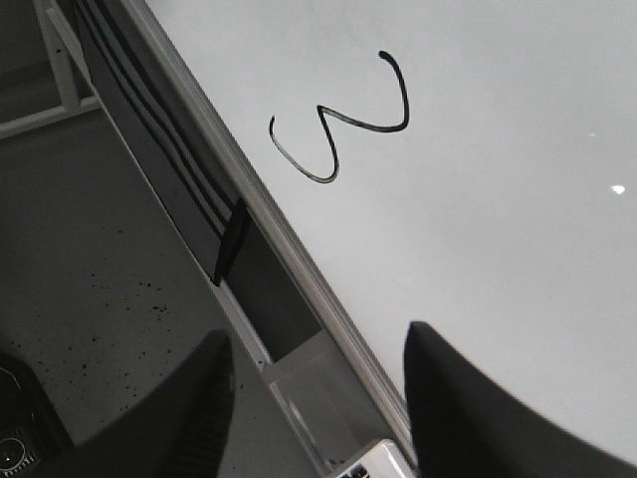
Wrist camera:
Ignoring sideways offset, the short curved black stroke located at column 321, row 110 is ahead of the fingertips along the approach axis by 0.225 m.
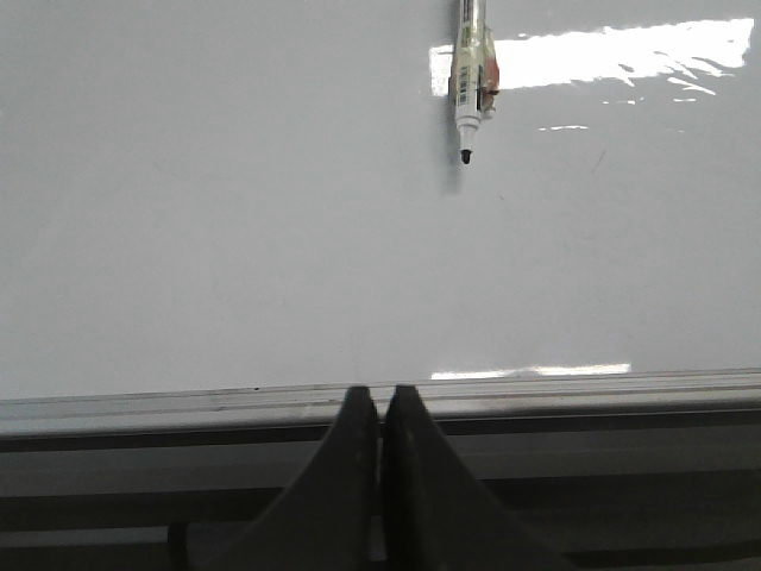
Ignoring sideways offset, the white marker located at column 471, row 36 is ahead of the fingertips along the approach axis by 0.271 m.
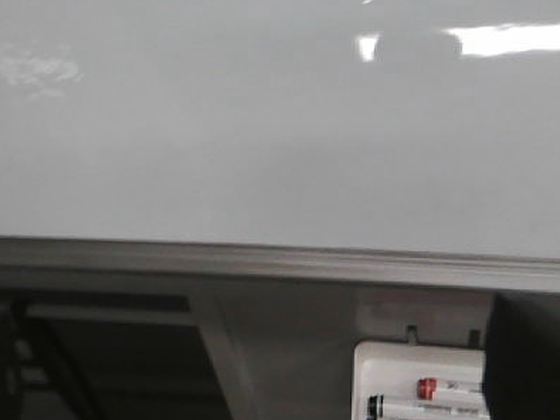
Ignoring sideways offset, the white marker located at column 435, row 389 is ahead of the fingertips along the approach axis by 0.281 m.
